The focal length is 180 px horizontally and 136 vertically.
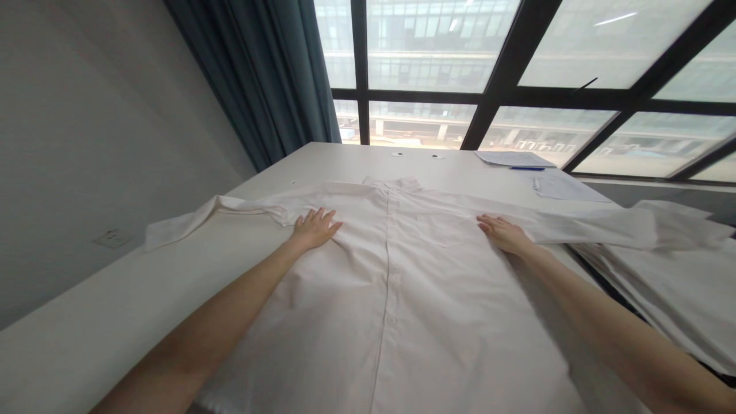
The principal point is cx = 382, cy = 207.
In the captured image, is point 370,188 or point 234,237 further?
point 370,188

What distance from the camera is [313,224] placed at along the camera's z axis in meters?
0.42

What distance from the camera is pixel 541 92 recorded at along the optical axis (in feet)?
3.43

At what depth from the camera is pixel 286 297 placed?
0.28 m

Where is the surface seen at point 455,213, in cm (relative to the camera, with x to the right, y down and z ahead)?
(19.8, 2.3, 48.9)

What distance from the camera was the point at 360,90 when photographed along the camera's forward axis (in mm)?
1131

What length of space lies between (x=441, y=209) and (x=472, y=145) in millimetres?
1120

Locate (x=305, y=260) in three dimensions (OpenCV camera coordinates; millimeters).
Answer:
(-147, 136, 344)

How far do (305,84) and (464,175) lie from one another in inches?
42.03

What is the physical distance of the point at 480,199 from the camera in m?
0.56

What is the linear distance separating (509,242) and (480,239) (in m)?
0.06

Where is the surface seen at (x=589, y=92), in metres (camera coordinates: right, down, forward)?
(1.198, -0.884, 1.040)

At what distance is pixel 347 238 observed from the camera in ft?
1.32

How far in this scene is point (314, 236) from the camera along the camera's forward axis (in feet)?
1.23

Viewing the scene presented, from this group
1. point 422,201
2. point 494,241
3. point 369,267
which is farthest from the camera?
point 422,201

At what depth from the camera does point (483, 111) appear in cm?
113.4

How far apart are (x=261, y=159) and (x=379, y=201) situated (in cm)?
122.0

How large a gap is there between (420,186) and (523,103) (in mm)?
1174

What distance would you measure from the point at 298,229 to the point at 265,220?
0.12 metres

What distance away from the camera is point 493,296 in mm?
305

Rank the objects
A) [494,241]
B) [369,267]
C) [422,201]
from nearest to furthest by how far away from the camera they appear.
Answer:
[369,267] → [494,241] → [422,201]
